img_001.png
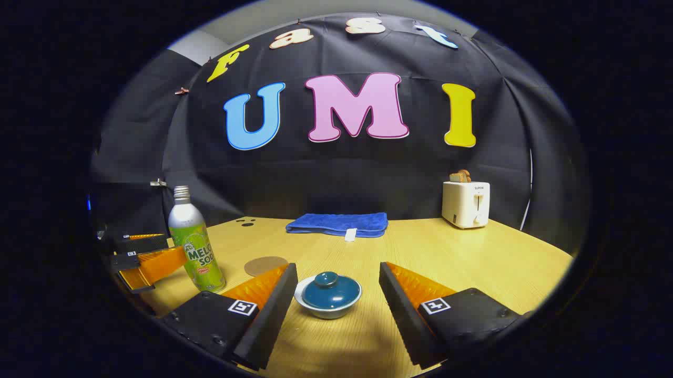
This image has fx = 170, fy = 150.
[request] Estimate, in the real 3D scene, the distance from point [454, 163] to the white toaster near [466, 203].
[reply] Roughly 23cm
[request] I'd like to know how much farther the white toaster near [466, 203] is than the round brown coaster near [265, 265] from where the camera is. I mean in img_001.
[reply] Roughly 11cm
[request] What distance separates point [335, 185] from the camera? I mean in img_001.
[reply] Roughly 68cm
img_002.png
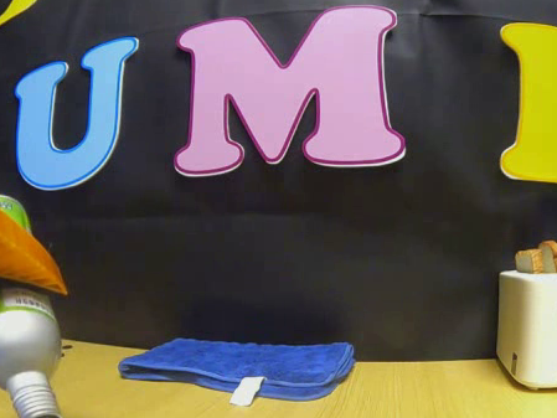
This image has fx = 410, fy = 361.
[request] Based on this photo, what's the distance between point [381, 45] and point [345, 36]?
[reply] Roughly 6cm
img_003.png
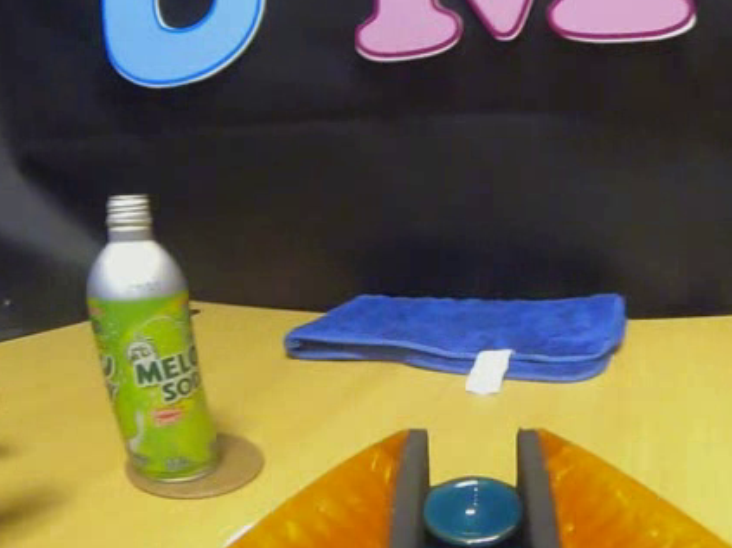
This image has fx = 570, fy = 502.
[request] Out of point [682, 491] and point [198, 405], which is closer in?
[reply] Point [682, 491]
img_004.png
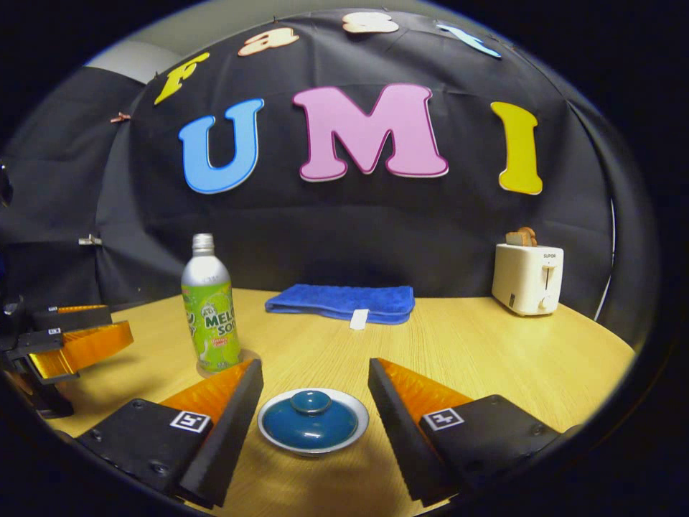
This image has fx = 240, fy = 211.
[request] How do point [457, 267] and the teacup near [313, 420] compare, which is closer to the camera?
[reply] The teacup near [313, 420]
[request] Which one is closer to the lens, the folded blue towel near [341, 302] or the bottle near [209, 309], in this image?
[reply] The bottle
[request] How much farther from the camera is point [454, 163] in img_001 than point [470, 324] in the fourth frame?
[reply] 14cm
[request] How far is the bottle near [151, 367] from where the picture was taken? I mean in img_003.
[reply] Roughly 31cm
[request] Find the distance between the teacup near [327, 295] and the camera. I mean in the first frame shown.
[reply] Roughly 15cm
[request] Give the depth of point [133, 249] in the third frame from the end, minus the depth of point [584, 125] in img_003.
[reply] 17cm
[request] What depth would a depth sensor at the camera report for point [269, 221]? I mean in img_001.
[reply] Roughly 75cm
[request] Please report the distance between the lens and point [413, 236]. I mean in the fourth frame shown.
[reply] Roughly 59cm
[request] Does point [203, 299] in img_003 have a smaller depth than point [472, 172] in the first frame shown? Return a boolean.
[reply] False
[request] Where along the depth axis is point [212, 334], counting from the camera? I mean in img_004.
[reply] Roughly 23cm
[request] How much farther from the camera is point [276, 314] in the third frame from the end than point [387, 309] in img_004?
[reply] 17cm
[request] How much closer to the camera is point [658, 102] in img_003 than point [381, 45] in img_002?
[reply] 8cm
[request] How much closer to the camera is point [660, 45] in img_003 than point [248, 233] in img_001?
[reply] 9cm
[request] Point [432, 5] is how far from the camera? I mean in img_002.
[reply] Roughly 56cm
